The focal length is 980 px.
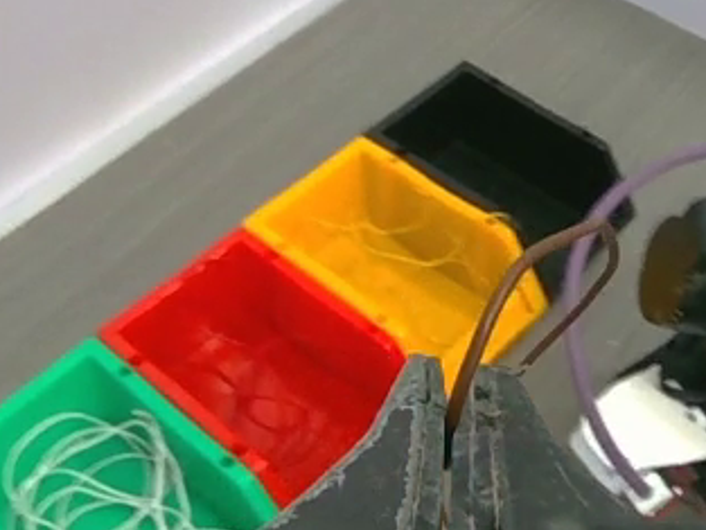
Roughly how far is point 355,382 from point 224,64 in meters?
0.366

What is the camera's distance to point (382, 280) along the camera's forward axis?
2.431 ft

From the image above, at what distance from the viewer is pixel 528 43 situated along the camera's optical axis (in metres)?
0.921

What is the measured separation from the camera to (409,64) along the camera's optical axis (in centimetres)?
90.1

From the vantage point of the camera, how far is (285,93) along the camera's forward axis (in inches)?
34.39

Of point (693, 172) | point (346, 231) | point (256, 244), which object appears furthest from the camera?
point (693, 172)

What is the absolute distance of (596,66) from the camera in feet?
2.951

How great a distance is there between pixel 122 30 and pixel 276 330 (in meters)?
0.286

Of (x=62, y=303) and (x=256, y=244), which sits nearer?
(x=256, y=244)

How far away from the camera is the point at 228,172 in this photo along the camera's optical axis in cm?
81.6

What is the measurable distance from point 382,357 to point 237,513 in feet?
0.418

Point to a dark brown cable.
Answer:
[497,305]

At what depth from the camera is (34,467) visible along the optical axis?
2.045 ft

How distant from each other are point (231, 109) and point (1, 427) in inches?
14.50

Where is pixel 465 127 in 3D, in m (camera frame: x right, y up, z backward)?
(0.097, 0.116, -0.815)

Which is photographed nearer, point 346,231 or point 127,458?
point 127,458

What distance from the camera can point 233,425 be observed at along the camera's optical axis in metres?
0.666

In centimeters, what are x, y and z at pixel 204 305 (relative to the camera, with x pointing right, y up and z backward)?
(-9.7, -2.7, -67.4)
